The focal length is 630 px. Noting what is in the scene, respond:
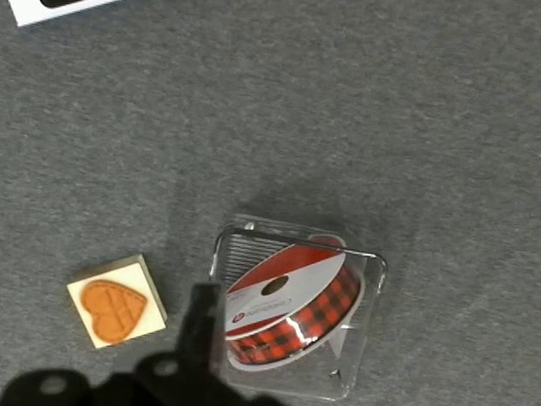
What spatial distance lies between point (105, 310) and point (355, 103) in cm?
21.3

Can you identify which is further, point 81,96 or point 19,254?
point 19,254

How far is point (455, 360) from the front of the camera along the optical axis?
47.3 cm

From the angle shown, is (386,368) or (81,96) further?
(386,368)

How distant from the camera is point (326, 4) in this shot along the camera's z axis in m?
0.391

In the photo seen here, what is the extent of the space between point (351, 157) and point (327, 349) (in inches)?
5.75

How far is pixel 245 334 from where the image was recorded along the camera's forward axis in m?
0.344

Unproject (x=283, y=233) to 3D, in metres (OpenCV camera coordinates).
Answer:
(0.009, 0.022, 0.433)

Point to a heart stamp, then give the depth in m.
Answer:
(116,310), 0.418 m

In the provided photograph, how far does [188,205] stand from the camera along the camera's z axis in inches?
16.66

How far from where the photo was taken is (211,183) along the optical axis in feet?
1.377

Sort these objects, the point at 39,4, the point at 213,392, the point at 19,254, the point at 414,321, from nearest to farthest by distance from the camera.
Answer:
1. the point at 213,392
2. the point at 39,4
3. the point at 19,254
4. the point at 414,321

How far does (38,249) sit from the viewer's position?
1.397ft

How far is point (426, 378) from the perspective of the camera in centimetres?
47.6

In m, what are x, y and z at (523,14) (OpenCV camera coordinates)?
(0.159, -0.118, 0.400)

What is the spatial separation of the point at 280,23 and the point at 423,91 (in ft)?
0.334

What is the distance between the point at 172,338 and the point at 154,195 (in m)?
0.109

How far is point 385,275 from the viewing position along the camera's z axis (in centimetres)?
44.7

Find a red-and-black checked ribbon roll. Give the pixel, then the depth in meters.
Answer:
[281,310], 0.347 meters
